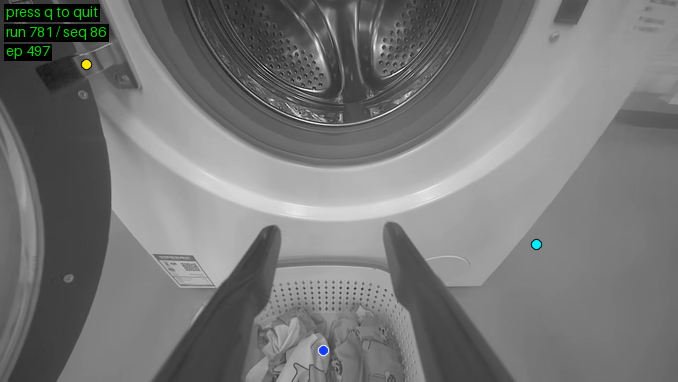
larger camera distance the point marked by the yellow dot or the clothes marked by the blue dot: The clothes marked by the blue dot.
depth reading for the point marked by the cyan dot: 58 cm.
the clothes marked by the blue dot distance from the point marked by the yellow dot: 40 cm.
